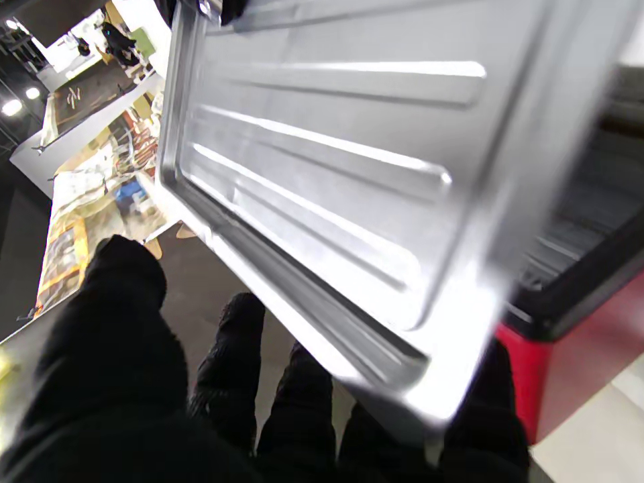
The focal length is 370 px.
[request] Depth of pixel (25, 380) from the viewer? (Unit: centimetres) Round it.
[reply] 78 cm
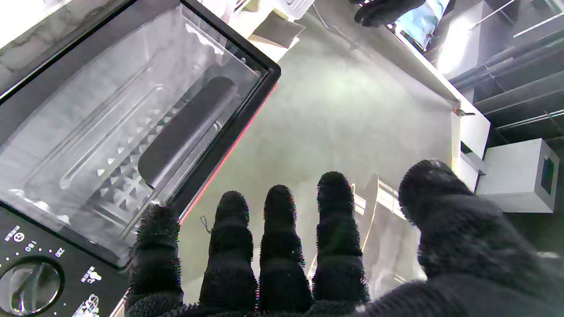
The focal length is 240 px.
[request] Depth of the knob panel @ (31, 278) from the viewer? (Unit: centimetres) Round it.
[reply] 16 cm
